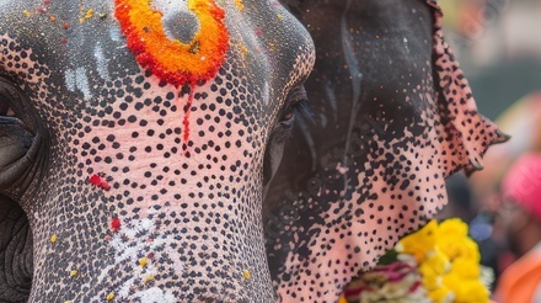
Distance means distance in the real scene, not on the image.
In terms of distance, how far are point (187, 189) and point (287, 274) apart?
83cm

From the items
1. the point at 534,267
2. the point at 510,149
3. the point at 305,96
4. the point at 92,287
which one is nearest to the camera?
the point at 92,287

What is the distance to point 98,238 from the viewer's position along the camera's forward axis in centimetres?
246

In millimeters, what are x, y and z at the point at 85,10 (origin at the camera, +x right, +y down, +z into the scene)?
(-321, -245, 2615)

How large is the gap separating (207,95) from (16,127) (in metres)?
0.36

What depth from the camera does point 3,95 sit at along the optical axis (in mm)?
2649

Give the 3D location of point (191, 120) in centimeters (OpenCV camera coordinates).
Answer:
(-13, -5, 254)

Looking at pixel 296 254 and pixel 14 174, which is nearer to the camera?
pixel 14 174

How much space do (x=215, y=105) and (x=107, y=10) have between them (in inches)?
10.0

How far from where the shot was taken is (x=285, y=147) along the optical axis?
10.8ft

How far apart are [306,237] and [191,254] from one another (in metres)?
0.95

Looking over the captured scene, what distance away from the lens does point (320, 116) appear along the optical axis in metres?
3.36

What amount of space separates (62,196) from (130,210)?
0.49 ft

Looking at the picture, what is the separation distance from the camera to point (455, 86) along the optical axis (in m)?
3.54

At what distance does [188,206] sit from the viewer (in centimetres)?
248

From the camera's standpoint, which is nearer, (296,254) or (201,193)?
(201,193)

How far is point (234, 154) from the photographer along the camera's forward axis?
2587 mm

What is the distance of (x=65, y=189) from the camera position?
2.55 meters

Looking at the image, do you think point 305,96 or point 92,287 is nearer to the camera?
point 92,287

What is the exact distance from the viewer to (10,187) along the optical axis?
267 cm

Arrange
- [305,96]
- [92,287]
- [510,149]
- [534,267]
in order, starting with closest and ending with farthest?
1. [92,287]
2. [305,96]
3. [534,267]
4. [510,149]

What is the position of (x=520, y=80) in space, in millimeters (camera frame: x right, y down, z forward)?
(4695, -1329, 28769)

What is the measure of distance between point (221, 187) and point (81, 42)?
0.35 metres
